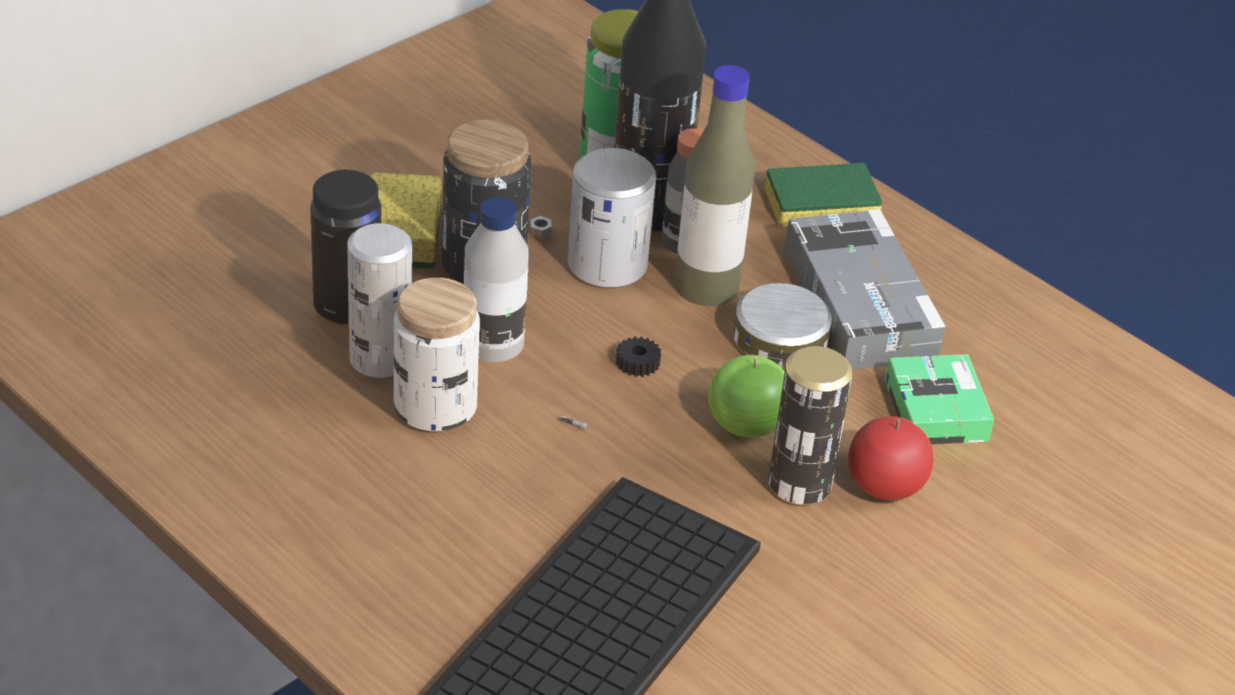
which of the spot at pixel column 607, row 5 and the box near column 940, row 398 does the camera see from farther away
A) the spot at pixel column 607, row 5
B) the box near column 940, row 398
A
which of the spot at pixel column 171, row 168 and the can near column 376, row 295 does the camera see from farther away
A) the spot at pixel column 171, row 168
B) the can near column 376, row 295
A
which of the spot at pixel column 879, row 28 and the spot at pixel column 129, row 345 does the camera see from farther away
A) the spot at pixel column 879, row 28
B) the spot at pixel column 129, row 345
A
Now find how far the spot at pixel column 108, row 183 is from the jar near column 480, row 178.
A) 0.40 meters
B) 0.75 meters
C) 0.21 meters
A
